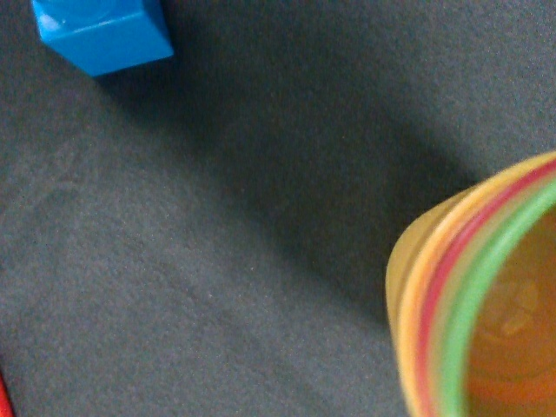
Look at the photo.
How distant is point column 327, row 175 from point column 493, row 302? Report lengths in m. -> 0.070 m
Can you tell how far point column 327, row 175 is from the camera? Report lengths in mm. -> 187 mm
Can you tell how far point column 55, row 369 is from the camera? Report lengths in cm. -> 19.0 cm
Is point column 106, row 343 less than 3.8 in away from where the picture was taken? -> no
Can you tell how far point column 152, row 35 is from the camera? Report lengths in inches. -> 6.6 in
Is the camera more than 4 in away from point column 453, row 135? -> yes
